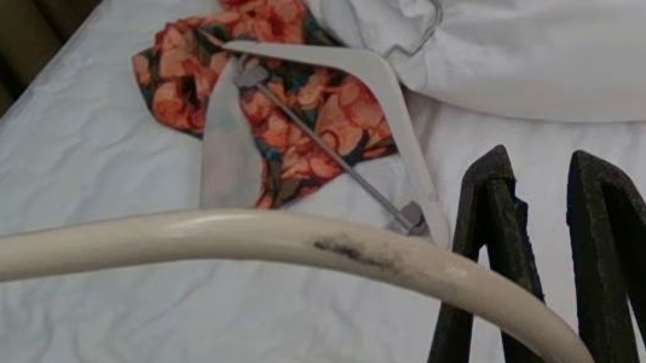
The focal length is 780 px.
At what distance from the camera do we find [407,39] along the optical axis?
0.968 m

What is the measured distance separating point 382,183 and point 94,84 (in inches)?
17.97

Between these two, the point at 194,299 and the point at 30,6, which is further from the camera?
the point at 30,6

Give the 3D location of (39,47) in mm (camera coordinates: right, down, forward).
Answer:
(-601, -290, 1865)

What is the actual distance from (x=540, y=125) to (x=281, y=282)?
1.218 feet

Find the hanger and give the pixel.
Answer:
[221, 237]

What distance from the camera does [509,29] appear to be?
878 millimetres

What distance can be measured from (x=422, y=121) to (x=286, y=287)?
10.90 inches

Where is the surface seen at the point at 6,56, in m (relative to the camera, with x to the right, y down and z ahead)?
(-0.657, -0.266, 1.840)

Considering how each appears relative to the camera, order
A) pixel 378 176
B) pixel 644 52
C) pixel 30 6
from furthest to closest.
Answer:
pixel 30 6 → pixel 378 176 → pixel 644 52

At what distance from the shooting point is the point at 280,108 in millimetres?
1034

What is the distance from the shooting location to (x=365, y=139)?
0.993 m

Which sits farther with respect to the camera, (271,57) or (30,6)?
(30,6)

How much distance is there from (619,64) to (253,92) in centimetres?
47.5

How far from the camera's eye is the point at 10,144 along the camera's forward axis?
113.5 centimetres

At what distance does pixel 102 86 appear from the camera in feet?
3.834

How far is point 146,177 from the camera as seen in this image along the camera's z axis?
3.442 ft

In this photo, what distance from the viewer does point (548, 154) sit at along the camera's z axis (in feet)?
3.042
